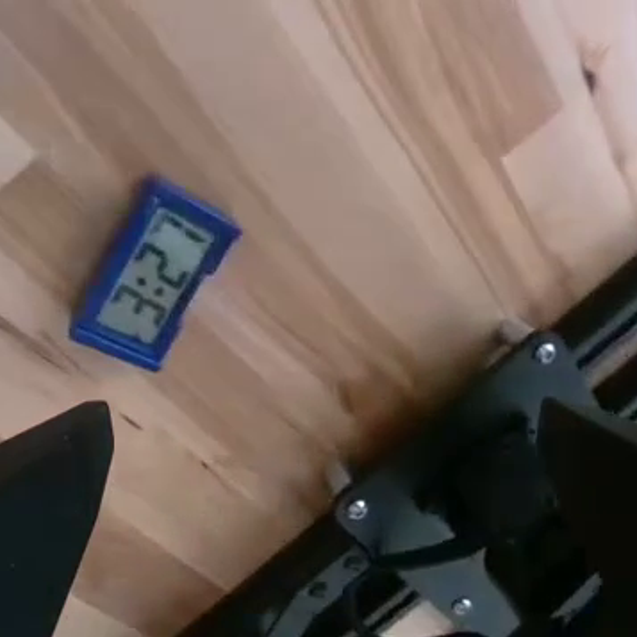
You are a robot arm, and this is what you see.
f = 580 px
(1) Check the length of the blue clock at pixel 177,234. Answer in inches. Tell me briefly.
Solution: 2.6 inches end to end.
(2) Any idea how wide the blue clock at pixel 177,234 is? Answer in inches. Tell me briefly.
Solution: Probably around 1.4 inches.
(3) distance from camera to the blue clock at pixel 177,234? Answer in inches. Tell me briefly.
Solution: Roughly 8.3 inches from the viewpoint.
